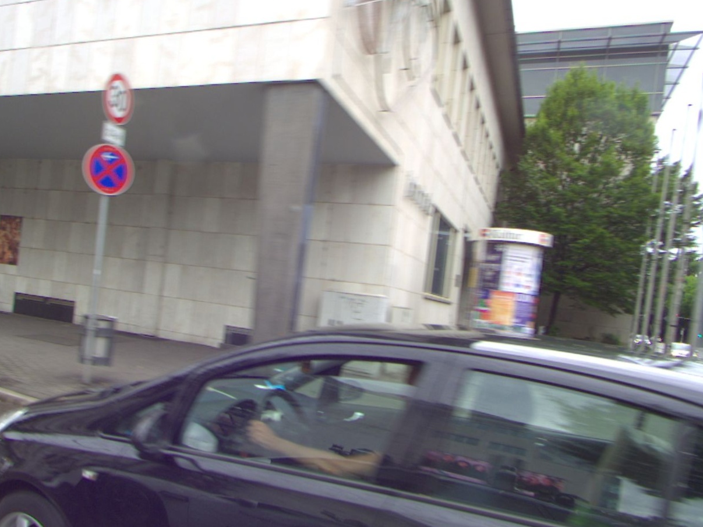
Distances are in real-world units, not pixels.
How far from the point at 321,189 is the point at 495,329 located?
4.11m

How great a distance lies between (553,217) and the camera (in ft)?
93.3

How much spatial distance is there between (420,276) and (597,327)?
23.0 metres

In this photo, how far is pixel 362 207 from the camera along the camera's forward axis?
35.6 ft

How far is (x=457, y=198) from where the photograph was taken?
17.1 meters

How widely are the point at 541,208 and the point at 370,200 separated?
55.0 ft

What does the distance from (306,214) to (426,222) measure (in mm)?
6814

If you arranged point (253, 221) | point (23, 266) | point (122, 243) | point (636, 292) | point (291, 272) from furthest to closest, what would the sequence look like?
1. point (636, 292)
2. point (23, 266)
3. point (122, 243)
4. point (253, 221)
5. point (291, 272)

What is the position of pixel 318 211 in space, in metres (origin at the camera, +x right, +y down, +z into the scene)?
(-0.65, -0.95, 11.05)

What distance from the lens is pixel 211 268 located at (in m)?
11.7

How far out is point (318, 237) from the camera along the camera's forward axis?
1104 centimetres

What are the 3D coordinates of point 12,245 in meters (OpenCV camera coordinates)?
(-8.51, -0.47, 13.56)

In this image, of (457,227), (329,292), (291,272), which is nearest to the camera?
(291,272)

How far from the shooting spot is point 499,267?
11158mm

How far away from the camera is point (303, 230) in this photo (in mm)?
6968

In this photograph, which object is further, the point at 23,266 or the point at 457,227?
the point at 457,227

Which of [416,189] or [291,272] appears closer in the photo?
[291,272]

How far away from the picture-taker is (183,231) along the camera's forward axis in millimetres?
11983

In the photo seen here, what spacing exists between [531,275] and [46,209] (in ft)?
36.1

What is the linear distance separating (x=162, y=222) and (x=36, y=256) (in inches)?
155

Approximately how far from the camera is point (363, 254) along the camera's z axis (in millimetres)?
10733

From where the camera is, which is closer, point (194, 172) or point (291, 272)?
point (291, 272)

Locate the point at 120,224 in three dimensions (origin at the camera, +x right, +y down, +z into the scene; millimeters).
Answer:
(-5209, -865, 12531)
